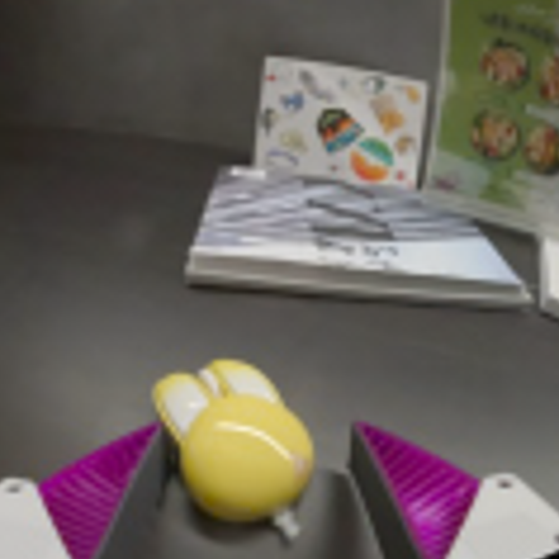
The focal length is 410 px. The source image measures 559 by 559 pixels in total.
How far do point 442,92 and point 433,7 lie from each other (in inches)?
5.30

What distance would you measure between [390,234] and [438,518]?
0.338 m

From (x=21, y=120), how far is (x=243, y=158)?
52.2 centimetres

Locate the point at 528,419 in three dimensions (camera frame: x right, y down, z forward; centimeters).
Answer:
(17.2, 9.6, 23.5)

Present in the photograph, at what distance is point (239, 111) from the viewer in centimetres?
57.5

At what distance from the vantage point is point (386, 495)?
0.112 meters

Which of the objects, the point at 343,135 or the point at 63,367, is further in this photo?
the point at 343,135

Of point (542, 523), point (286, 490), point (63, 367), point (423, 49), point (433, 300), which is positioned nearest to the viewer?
point (542, 523)

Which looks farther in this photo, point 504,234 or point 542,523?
point 504,234

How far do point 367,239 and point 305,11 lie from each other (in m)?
0.335

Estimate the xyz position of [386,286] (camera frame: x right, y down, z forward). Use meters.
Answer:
(0.086, 0.006, 0.327)

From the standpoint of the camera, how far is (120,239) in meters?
0.361

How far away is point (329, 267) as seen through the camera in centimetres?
32.6

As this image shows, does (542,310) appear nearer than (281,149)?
Yes

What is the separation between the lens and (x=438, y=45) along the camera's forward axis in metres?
0.448

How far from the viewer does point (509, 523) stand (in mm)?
75

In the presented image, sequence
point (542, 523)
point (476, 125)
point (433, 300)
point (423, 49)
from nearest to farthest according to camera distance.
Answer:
point (542, 523) < point (433, 300) < point (476, 125) < point (423, 49)

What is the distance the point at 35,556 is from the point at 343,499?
15.7 centimetres

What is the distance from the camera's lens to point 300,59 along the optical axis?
0.512 meters

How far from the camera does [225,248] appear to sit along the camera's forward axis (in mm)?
341

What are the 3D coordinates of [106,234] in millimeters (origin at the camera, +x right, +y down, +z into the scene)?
(-162, -42, 366)

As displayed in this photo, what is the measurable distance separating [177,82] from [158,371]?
0.497 meters

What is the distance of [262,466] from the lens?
5.98 inches
